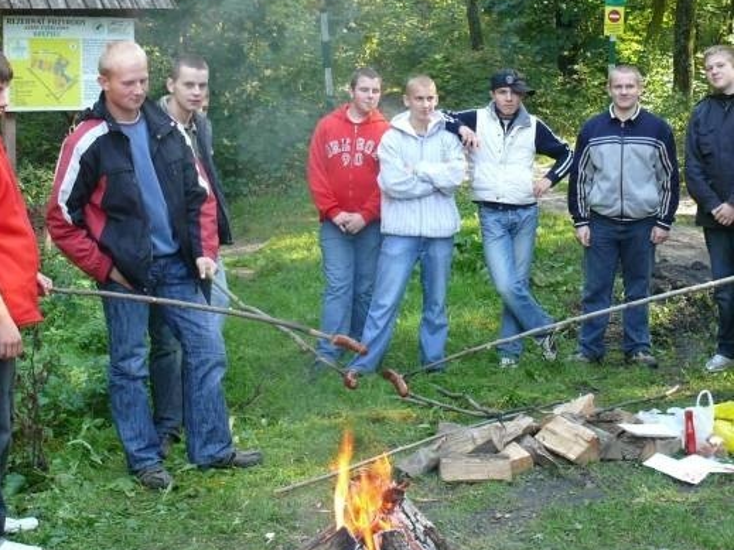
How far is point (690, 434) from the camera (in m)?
6.359
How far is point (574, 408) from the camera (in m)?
6.773
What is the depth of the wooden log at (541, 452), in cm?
628.5
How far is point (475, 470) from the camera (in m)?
6.145
